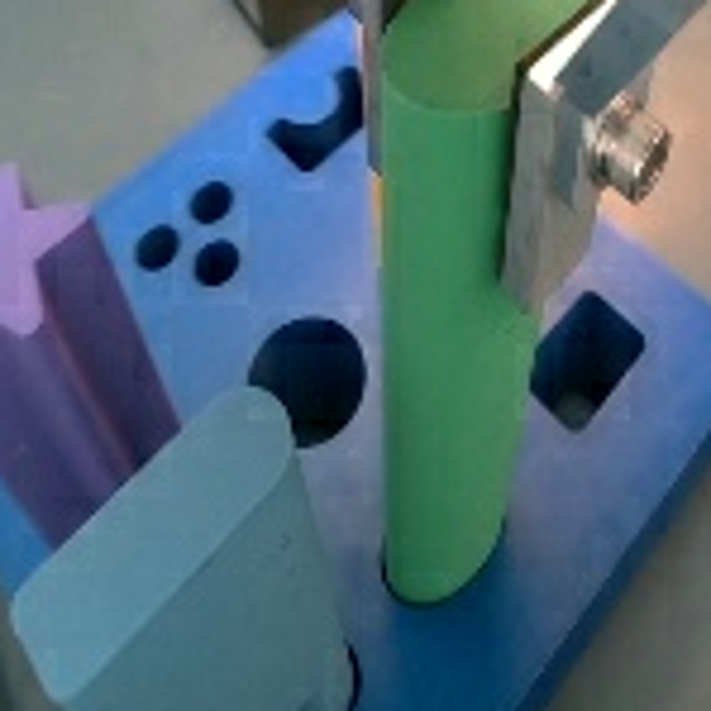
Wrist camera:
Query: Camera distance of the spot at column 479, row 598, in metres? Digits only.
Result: 0.231
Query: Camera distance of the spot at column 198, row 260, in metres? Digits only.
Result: 0.311
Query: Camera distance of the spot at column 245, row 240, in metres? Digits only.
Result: 0.310
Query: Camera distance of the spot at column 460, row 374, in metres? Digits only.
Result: 0.160
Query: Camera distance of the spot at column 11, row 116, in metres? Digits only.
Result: 0.440
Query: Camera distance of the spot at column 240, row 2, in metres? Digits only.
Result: 0.462
